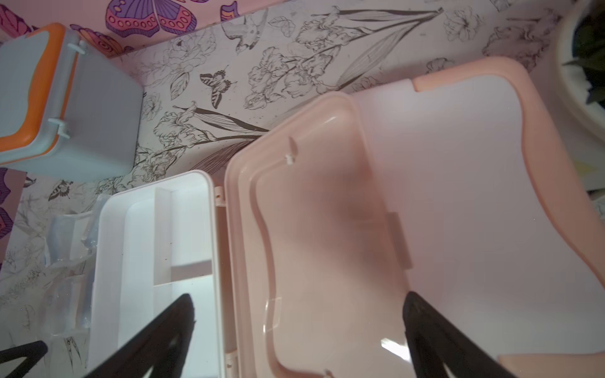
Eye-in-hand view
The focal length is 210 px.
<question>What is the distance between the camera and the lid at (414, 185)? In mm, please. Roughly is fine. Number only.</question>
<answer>160</answer>
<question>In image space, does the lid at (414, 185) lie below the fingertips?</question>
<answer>no</answer>
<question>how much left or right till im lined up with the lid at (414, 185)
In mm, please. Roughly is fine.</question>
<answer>87 right</answer>
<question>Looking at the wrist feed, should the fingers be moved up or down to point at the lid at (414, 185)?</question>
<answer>up</answer>
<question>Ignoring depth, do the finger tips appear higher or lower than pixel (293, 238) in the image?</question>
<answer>lower</answer>
